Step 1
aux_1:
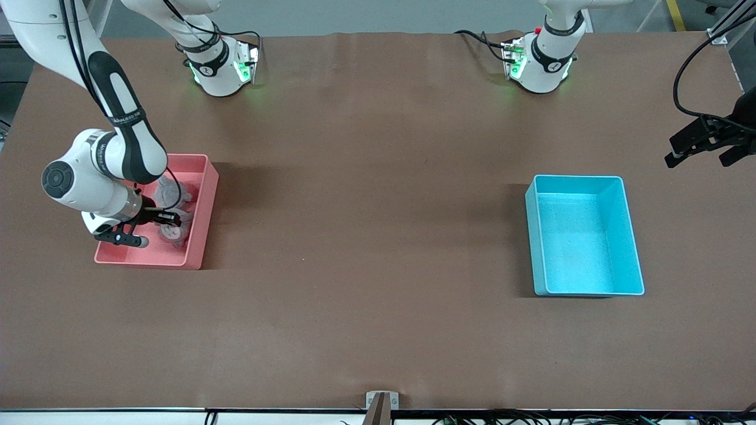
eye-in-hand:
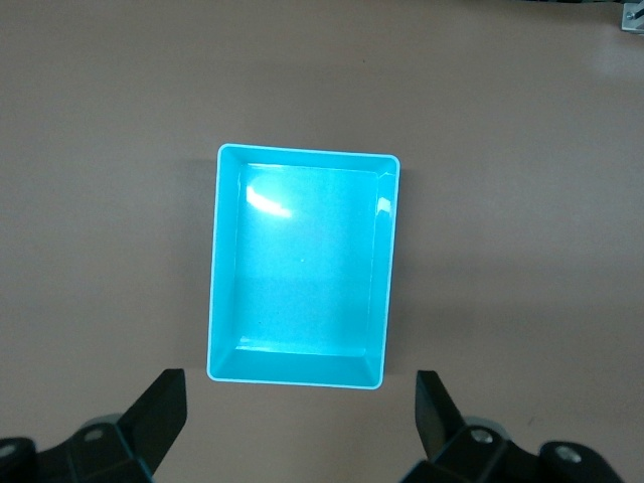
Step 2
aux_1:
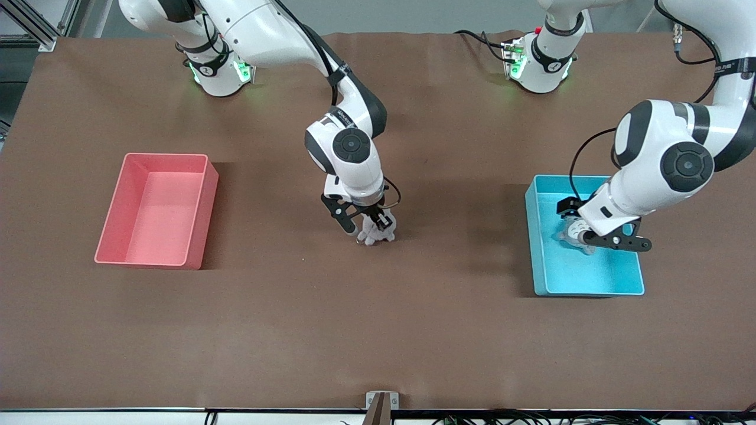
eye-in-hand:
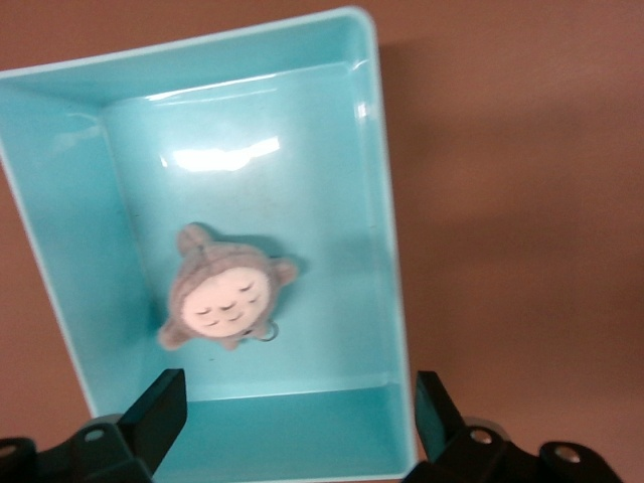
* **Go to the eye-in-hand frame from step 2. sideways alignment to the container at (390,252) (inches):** 2.0 to the right
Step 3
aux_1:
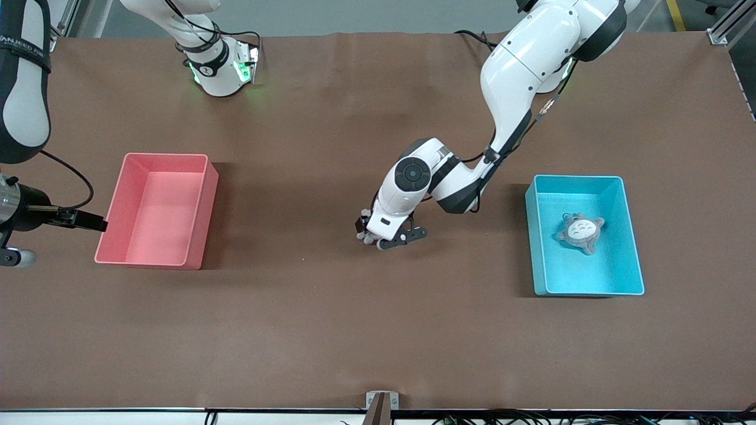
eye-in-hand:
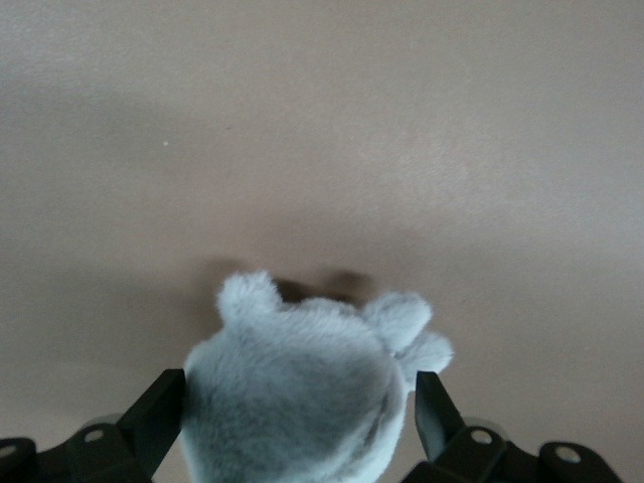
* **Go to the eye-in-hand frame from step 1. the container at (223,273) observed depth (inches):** 22.3
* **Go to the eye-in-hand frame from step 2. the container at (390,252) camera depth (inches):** 9.7
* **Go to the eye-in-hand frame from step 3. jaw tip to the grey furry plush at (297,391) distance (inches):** 1.4
